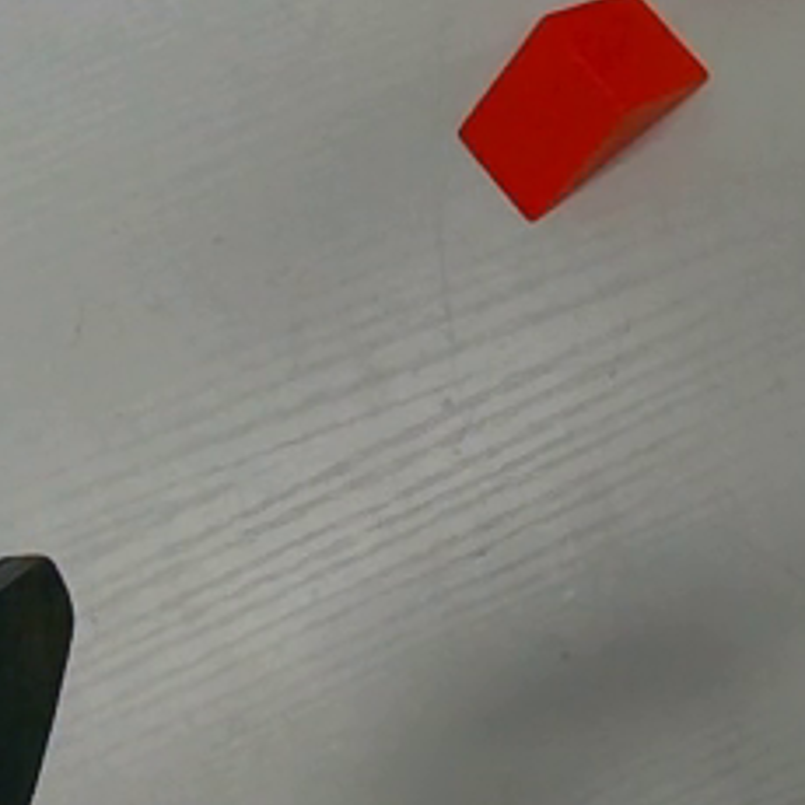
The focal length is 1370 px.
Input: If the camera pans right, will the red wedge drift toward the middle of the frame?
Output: yes
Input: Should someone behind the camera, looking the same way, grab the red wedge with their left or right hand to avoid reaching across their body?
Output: right
